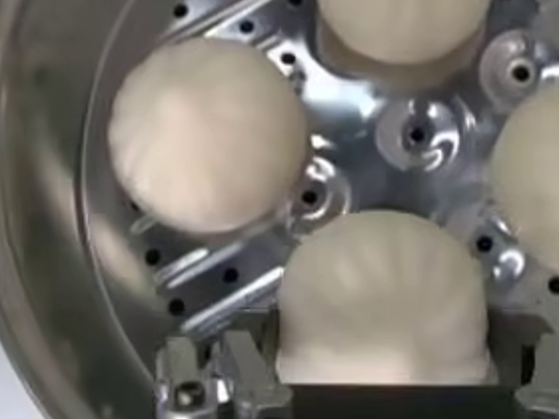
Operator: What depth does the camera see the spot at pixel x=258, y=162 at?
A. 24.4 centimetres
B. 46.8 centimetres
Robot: A. 24.4 centimetres
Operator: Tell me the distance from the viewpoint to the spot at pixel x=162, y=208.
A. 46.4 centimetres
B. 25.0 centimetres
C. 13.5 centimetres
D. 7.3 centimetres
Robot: B. 25.0 centimetres
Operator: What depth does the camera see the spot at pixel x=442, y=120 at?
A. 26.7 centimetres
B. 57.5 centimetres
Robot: A. 26.7 centimetres
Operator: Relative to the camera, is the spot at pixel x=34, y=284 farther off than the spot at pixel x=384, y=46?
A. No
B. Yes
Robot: A. No
